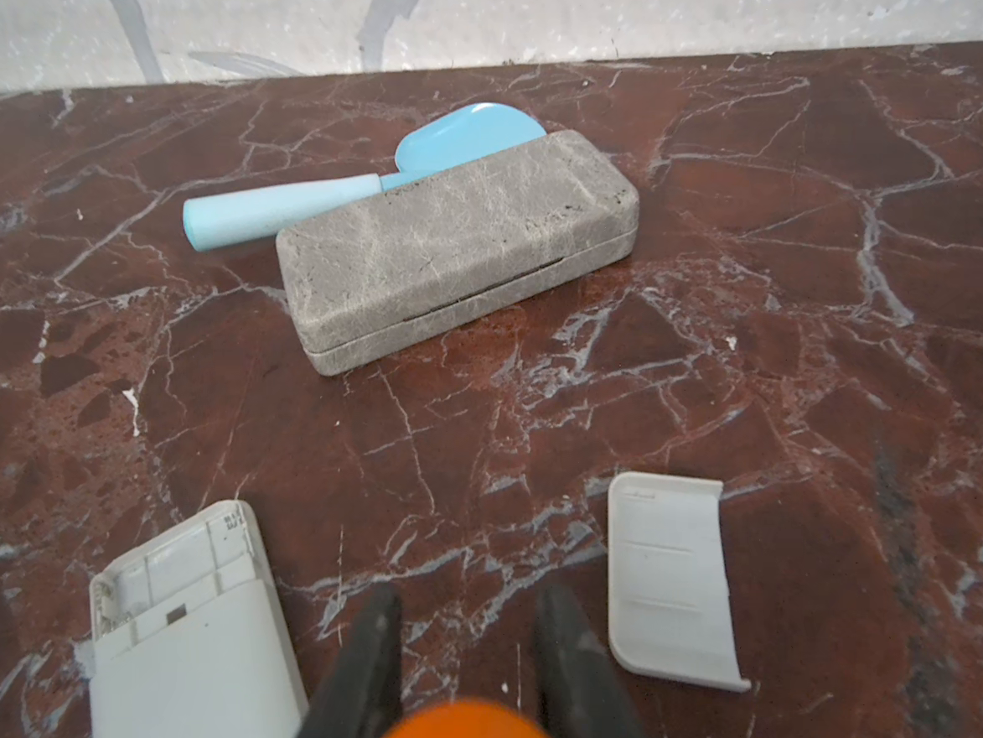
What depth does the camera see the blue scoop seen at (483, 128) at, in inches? Looks like 13.2 inches.
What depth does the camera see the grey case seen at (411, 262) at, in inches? Looks like 9.5 inches.
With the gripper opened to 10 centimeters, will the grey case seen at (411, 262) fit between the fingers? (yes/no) yes
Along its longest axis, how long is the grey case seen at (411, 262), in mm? Around 158 millimeters long.
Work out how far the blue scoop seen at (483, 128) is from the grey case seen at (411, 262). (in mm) The distance is about 127 millimeters.
